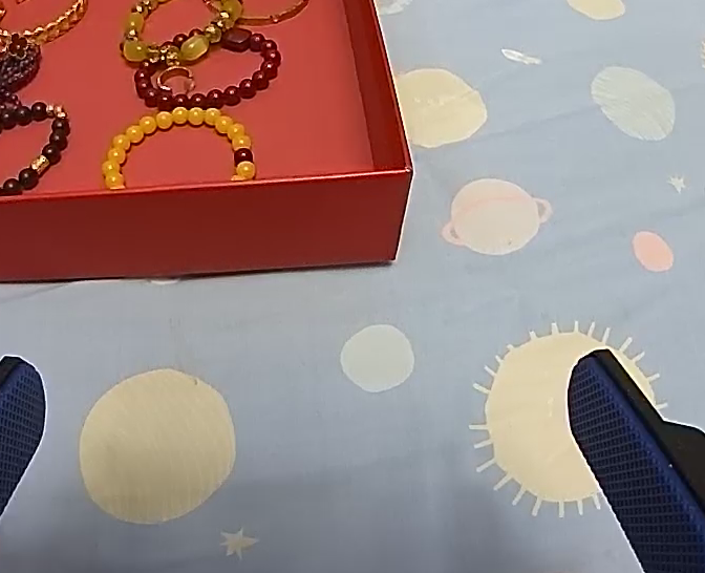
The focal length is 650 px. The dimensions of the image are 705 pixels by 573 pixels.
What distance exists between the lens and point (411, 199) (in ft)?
0.824

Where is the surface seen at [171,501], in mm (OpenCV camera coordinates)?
(-55, 69, 191)

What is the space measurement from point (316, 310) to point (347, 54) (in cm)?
13.3

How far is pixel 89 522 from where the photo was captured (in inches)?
7.28

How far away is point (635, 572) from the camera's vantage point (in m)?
0.181

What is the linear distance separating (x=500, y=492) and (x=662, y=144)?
176 millimetres

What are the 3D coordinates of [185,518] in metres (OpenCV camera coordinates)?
(-0.050, 0.073, 0.189)

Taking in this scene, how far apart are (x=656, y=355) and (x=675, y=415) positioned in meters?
0.024

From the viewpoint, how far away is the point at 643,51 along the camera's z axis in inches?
12.01

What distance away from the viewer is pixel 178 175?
25.2 centimetres

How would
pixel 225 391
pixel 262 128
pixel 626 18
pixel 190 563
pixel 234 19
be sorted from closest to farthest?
1. pixel 190 563
2. pixel 225 391
3. pixel 262 128
4. pixel 234 19
5. pixel 626 18

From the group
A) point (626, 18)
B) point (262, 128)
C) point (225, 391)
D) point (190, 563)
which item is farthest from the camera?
point (626, 18)

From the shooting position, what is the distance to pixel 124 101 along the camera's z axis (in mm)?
274

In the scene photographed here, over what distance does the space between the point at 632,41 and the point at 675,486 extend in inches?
11.85

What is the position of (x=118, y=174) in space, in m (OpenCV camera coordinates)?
(-0.093, -0.043, 0.245)

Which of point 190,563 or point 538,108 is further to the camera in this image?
point 538,108

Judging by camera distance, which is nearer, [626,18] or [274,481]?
[274,481]

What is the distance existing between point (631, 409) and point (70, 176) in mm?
234

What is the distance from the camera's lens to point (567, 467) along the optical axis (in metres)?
0.200

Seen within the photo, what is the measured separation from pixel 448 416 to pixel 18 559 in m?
0.146

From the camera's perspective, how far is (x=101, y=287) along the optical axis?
0.744 ft

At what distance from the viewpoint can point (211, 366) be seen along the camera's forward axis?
216 millimetres
